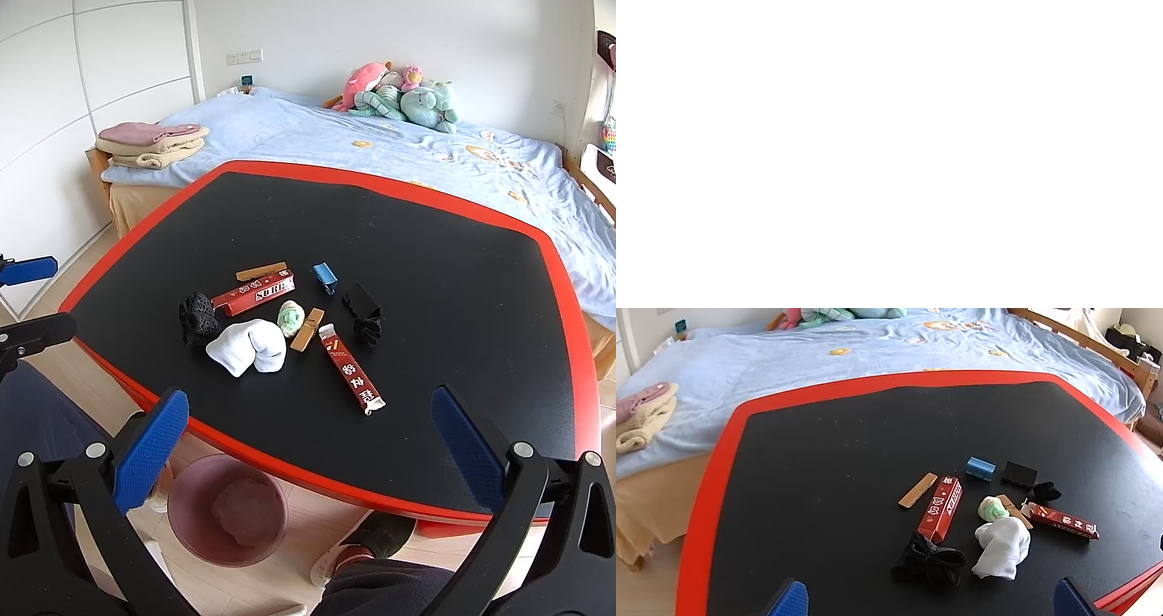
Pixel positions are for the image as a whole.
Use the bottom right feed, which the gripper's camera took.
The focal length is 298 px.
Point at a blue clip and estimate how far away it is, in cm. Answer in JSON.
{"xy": [981, 468], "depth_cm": 33.6}
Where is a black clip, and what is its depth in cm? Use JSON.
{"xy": [1019, 473], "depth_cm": 34.5}
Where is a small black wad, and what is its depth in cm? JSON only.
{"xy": [1047, 490], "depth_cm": 31.7}
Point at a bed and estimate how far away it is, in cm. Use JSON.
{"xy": [879, 357], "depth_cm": 79.8}
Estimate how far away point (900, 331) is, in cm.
100.7
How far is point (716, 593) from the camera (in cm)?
22.0
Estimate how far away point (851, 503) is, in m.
0.310
